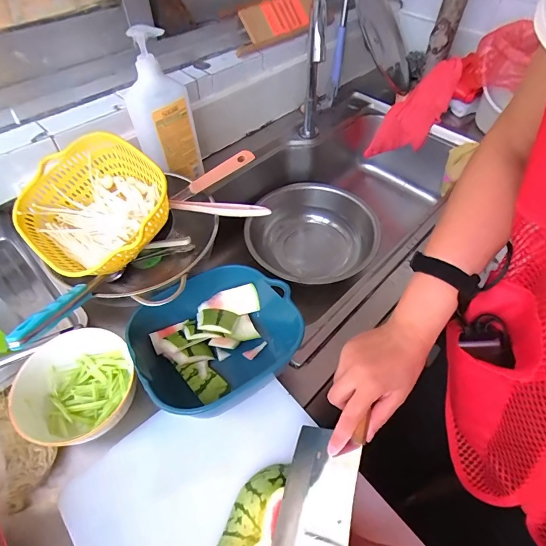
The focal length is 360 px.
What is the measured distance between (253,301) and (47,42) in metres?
0.512

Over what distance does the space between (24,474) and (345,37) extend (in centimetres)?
111.7

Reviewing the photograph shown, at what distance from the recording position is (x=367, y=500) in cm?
39.4

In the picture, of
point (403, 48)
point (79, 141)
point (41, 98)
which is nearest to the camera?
point (79, 141)

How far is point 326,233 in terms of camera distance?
1.035 meters

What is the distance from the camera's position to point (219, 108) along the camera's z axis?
0.785 meters

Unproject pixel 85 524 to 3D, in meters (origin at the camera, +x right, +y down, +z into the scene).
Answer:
(-0.209, 0.280, 0.402)

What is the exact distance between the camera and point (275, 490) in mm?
406

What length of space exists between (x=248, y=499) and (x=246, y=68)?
2.663 feet

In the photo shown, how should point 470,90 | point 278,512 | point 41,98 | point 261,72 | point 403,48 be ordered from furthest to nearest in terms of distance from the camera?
point 403,48
point 470,90
point 261,72
point 41,98
point 278,512

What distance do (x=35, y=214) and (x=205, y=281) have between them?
26.5 centimetres

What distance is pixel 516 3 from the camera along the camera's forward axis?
3.048ft

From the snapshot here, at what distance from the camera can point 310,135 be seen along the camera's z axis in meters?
0.917

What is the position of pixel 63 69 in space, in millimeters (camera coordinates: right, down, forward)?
(-359, -349, 617)

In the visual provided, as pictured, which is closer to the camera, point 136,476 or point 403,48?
point 136,476

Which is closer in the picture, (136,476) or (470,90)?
(136,476)

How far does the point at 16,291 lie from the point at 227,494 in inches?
20.96

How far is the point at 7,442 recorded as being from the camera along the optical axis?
1.390 ft

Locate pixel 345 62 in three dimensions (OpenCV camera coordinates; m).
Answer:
(0.203, -0.587, 1.006)

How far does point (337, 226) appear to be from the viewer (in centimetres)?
89.5

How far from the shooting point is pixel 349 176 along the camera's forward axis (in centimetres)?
108.6

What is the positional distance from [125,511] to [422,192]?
99.8 cm

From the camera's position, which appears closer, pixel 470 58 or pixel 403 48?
pixel 470 58
